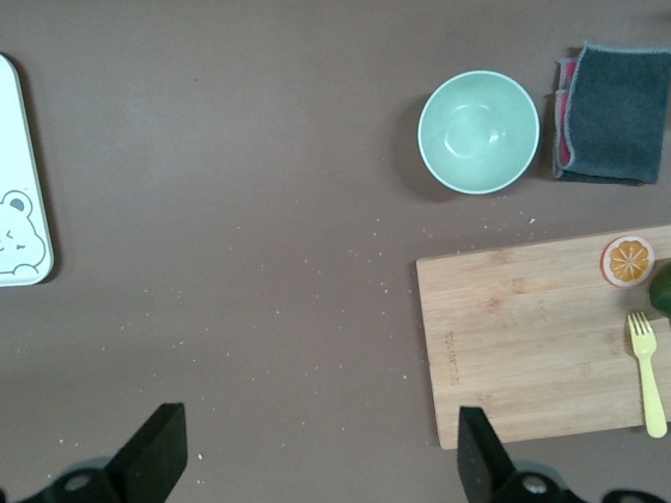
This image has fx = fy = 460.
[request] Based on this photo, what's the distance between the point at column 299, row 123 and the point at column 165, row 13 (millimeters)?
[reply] about 187 millimetres
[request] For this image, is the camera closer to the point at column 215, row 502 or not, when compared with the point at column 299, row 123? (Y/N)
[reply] N
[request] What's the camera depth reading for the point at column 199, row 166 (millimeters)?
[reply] about 534 millimetres
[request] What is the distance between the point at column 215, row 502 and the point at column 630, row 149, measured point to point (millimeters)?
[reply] about 655 millimetres
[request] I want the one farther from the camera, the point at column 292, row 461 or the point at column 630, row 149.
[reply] the point at column 292, row 461
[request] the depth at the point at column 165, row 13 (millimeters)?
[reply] about 508 millimetres
